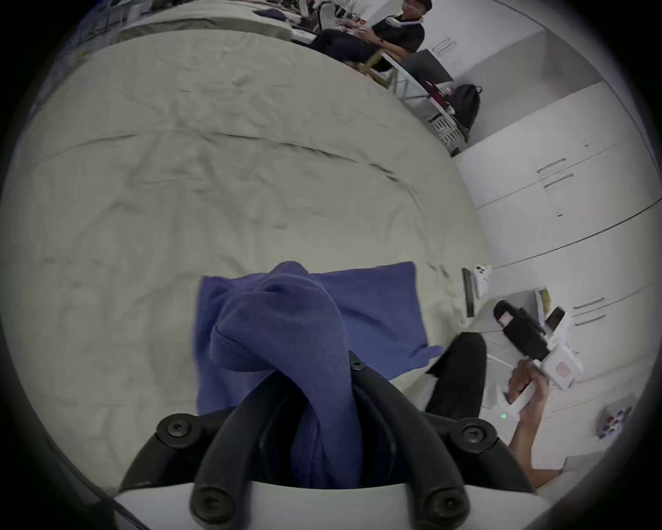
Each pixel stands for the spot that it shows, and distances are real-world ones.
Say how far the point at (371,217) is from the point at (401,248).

Roughly 8.9 cm.

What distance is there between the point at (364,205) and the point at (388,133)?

Close to 36.4 cm.

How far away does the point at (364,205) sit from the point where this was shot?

That's 34.4 cm.

